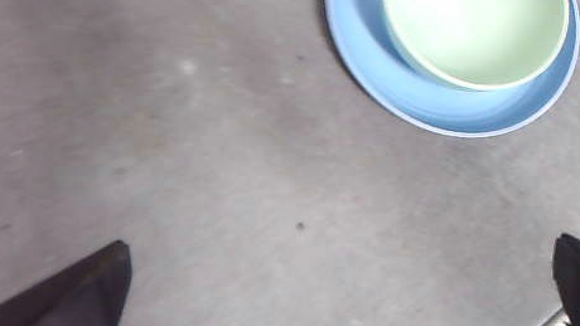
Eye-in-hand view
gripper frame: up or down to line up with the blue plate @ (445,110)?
Down.

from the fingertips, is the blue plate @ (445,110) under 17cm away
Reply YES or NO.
NO.

